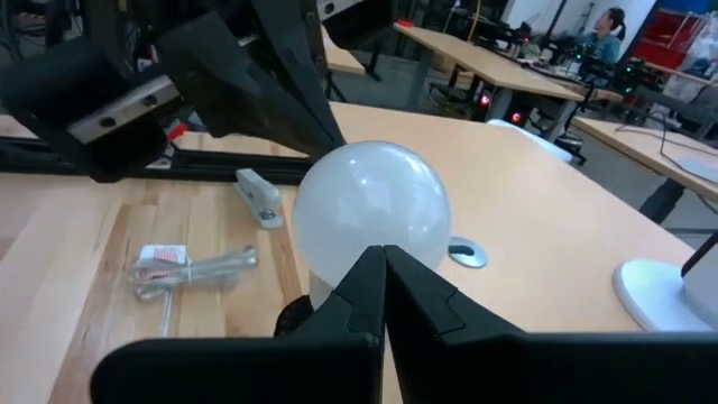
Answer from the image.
Is the camera more than 10 centimeters away from pixel x=356, y=39? (yes/no)
=> Yes.
Could you tell me how far apart pixel x=495, y=217 and pixel x=557, y=196 really are (cm)? A rough figure will do.
=> 26 centimeters.
Check if pixel x=67, y=331 is closer to camera than pixel x=495, y=217. (yes/no)
=> Yes.
Please compare pixel x=460, y=299 and pixel x=213, y=209 and say which is nearer to the camera.
=> Pixel x=460, y=299.
please estimate depth for pixel x=249, y=299
Answer in cm. A rough figure will do.
=> 43 centimeters.
